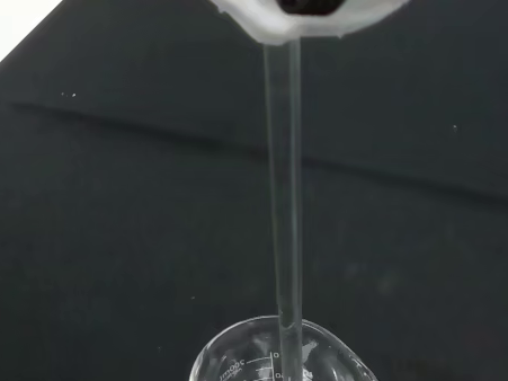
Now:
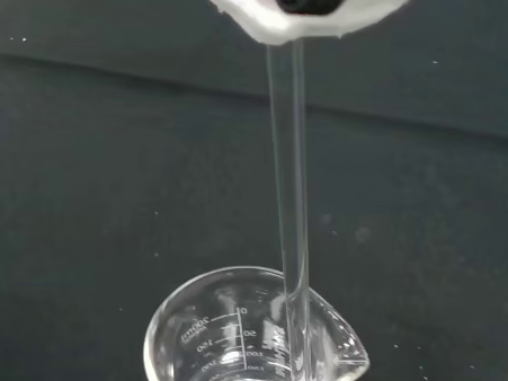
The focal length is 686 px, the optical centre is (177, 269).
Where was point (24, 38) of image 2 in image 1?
[73, 94]
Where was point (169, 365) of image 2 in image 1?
out of view
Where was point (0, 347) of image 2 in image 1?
[49, 379]
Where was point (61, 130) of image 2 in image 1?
[107, 180]
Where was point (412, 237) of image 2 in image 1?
[432, 291]
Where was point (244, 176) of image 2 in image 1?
[276, 228]
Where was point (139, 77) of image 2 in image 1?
[179, 133]
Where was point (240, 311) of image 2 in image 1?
[273, 355]
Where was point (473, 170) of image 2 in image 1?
[490, 231]
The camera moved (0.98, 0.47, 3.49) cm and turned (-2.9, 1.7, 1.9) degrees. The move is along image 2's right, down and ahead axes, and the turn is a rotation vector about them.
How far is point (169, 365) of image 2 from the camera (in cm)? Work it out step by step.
Same point in image 1: out of view, so can't triangulate
Depth ≈ 26.0 cm
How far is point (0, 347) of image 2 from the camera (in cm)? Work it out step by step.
Same point in image 1: (49, 379)
Lens distortion: small
Without the rotation = (49, 379) rotated by (2.9, -1.7, -1.9) degrees = (32, 349)
Disparity in x = 32 - 0 = 32 px
Pixels from centre = 32 - 177 = -145 px
Depth = (focal length · move right - pixels from centre · move ahead) / disparity = (686 · 0.98 - (-145) · 3.49) / 32 = (672.28 - (-506.05)) / 32 = 1178.33 / 32 = 36.8 cm
